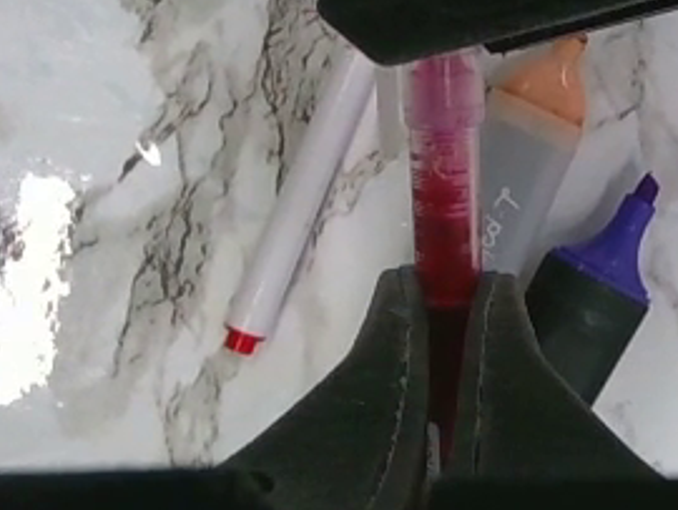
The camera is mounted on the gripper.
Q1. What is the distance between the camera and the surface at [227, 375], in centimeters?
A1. Approximately 23.4 centimeters.

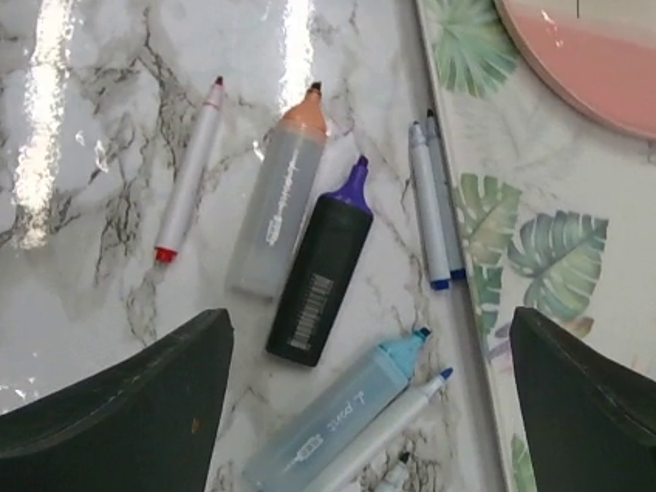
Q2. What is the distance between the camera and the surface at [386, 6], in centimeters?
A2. Approximately 31.3 centimeters.

